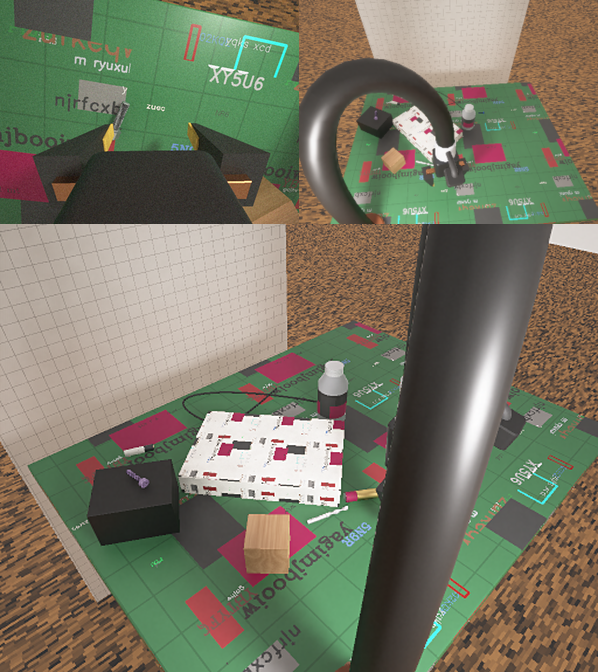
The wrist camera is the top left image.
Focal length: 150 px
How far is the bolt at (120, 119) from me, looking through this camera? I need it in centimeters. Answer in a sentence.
The bolt at (120, 119) sits 17.4 cm from the camera.
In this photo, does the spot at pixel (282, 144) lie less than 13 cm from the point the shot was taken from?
no
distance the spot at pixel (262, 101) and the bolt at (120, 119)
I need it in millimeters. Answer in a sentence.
The 3D distance between the spot at pixel (262, 101) and the bolt at (120, 119) comes to 174 mm.
